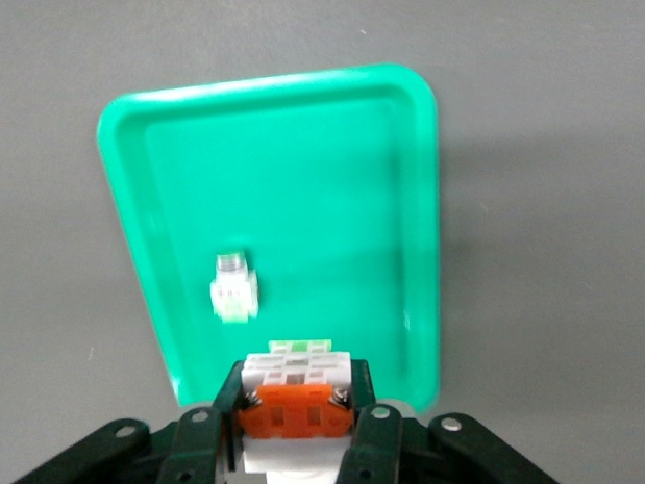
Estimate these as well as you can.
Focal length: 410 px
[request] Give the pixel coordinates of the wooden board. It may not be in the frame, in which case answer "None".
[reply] None
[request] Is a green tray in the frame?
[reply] yes
